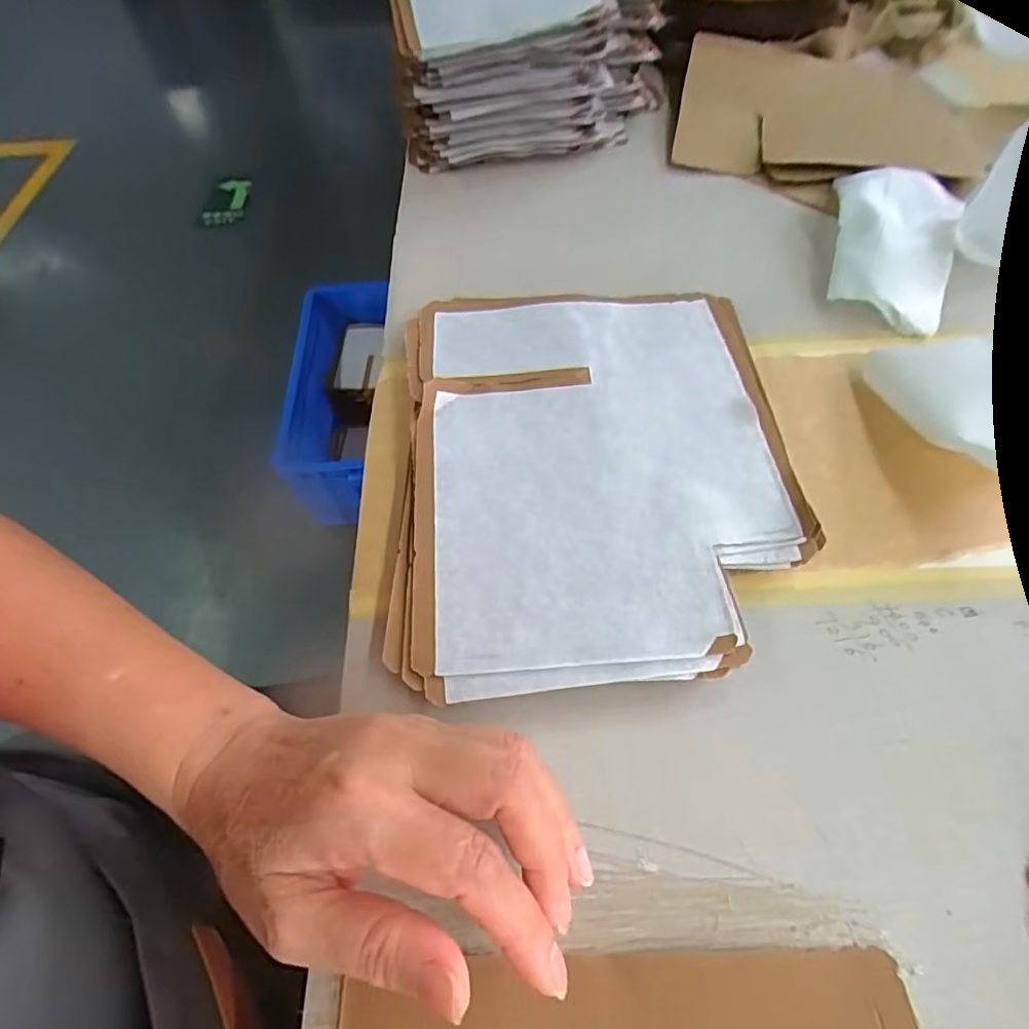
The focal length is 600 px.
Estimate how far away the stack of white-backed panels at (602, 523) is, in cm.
32.7
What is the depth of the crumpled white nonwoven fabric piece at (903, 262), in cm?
43.3
